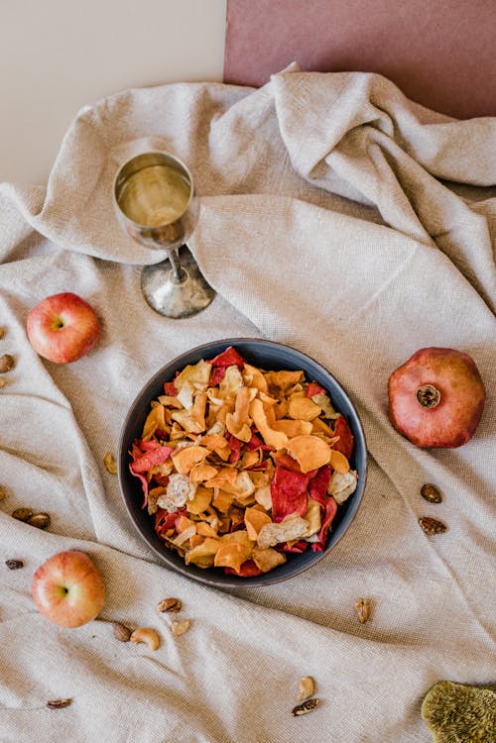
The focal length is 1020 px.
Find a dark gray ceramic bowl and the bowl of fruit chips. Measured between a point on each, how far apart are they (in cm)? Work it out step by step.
Dark gray ceramic bowl: at (266, 362), depth ≈ 91.7 cm
Bowl of fruit chips: at (241, 463), depth ≈ 88.5 cm
Difference in the image plane ≈ 9.0 cm
Depth difference = 91.7 - 88.5 = 3.2 cm
Distance = sqrt(difference in the image plane^2 + depth difference^2) = sqrt(9.0^2 + 3.2^2) = 9.6 cm
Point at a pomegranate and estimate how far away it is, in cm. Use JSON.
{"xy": [436, 398], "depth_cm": 87.1}
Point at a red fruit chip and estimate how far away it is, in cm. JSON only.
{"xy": [289, 493], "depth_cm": 86.3}
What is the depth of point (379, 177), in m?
0.945
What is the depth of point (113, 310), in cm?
96.5
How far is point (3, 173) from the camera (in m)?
1.025
